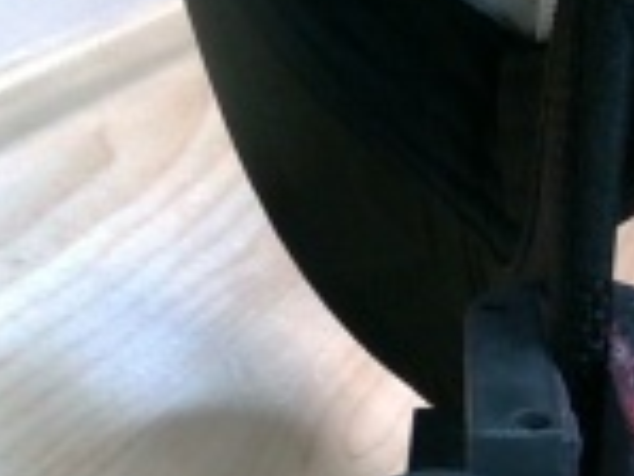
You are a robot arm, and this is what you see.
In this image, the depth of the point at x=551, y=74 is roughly 0.085 metres.
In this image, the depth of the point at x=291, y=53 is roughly 0.135 metres.
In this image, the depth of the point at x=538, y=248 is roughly 0.094 metres.
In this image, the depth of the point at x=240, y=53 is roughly 0.148 metres.
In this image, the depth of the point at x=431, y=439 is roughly 0.090 metres.
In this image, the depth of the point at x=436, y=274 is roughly 0.152 metres.
